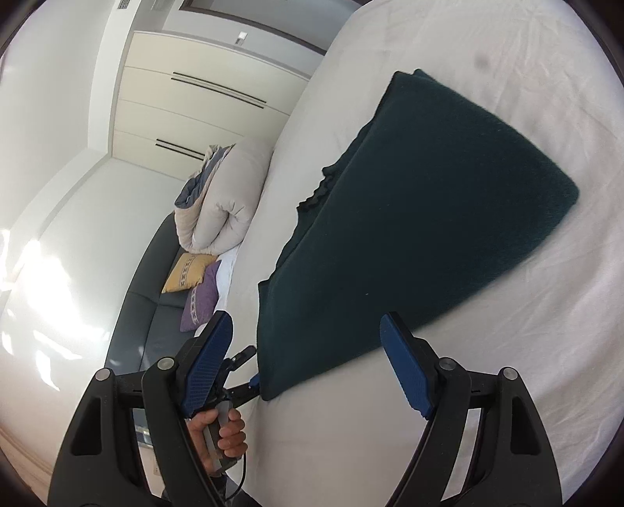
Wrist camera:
How long would a straight line from the surface at (453,335) to the white bed at (364,416) be? Reply in plain English.
0.09 m
How long would a straight line from the surface at (207,312) to the surface at (189,190) be? Reply in plain English.
0.68 m
How long would a straight line from the surface at (215,271) to the surface at (125,176) be? Reply in plain English.
2.14 m
How long would a straight line from the surface at (121,150) to the surface at (130,327) be? Reply in plain English.
2.37 m
The white bed at (364,416) is how far from the camera? Reply in plain English.
Roughly 0.15 m from the viewpoint.
In this picture, how far from the camera is the surface at (125,176)? Reply in plain English.
Close to 2.22 m.
